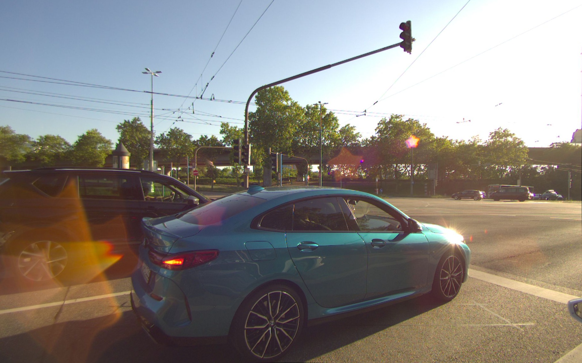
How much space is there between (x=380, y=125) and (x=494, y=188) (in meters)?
27.7

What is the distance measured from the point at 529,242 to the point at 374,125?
232ft

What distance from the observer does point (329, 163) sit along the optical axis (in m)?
77.1

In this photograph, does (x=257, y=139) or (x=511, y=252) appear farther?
(x=257, y=139)

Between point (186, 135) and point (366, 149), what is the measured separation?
1849 inches

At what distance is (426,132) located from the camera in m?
67.4

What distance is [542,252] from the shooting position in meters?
6.74

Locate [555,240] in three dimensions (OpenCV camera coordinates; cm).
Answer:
(726, 152, 827)

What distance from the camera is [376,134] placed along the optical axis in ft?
235

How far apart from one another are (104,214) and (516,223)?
13668mm

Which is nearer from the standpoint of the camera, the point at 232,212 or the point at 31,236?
the point at 232,212

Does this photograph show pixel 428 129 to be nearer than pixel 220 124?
No

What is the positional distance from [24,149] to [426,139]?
337 ft

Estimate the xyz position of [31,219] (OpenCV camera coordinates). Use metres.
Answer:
(-3.57, 0.47, 4.08)

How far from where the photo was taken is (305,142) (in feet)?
190

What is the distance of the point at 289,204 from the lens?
282 centimetres

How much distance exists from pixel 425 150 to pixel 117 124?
68.0 metres

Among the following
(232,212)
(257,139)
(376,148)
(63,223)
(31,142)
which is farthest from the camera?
(31,142)

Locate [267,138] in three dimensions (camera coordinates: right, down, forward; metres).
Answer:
(-4.23, -7.06, 48.69)

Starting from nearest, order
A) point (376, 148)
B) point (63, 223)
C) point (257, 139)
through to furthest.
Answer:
point (63, 223), point (257, 139), point (376, 148)

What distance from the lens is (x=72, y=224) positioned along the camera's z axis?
4.40 metres

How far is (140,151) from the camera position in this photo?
70479 millimetres

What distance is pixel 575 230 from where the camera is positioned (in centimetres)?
1036
